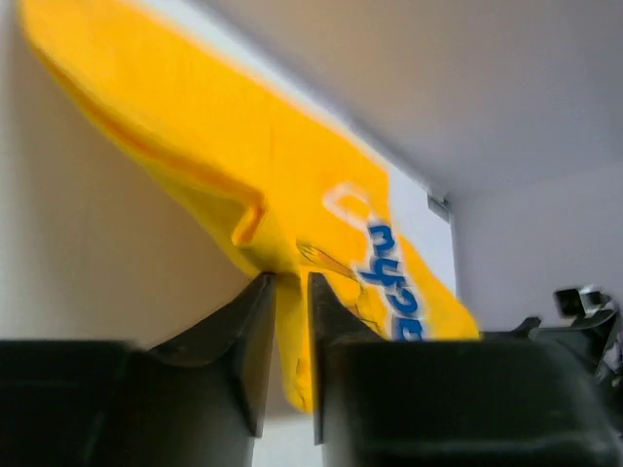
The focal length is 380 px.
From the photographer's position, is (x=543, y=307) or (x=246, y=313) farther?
(x=543, y=307)

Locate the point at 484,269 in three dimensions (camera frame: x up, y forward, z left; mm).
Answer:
(-72, 840, -398)

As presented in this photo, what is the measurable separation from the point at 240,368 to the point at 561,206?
877 millimetres

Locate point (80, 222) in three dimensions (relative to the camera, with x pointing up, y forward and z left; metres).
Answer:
(0.012, 0.301, 0.177)

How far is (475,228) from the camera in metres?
0.879

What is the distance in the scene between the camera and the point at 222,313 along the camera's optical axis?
99mm

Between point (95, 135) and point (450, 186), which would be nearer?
point (95, 135)

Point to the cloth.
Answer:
(243, 147)

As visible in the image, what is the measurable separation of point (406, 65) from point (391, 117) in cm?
11.1

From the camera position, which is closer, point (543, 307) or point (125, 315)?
point (125, 315)

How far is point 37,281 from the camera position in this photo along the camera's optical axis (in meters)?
0.272

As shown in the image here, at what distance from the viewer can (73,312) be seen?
284 mm

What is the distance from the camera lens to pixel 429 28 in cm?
45.5

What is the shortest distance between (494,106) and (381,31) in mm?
243

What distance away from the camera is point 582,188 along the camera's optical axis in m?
0.751

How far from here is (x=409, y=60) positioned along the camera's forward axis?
19.80 inches

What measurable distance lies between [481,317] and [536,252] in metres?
0.176

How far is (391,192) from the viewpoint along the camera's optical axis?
2.291 ft
